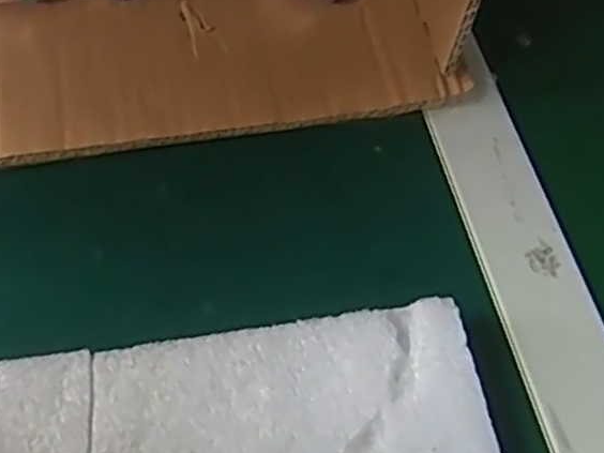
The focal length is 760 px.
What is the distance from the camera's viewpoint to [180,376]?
11.06 inches

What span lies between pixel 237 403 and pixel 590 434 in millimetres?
133

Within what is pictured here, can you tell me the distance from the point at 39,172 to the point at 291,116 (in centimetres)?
11.8

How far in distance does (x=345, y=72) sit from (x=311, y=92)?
22mm

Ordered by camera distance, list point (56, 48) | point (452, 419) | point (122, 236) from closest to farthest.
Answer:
1. point (452, 419)
2. point (122, 236)
3. point (56, 48)

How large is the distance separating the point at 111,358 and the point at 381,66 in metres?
0.191

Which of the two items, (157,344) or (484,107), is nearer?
(157,344)

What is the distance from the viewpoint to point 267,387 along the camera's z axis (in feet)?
0.921

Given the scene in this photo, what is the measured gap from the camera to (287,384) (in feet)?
0.924

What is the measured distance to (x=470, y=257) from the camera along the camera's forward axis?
13.01 inches

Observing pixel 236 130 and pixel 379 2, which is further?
pixel 379 2

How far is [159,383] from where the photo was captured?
0.279 meters

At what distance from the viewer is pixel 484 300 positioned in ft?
1.050

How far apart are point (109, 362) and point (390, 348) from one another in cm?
10.6

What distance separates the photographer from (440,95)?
36.5cm

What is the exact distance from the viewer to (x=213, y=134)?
0.347 m

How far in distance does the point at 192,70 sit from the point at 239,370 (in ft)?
0.505

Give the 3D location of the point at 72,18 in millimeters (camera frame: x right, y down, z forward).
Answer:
(-116, -105, 373)

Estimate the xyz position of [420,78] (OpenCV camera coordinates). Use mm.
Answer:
(57, -72, 369)

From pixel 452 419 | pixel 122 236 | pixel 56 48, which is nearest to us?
pixel 452 419

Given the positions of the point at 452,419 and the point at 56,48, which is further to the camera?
the point at 56,48

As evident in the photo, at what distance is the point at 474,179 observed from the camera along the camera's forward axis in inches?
13.83

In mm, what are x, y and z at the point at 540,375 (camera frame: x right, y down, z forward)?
(92, 57, 303)
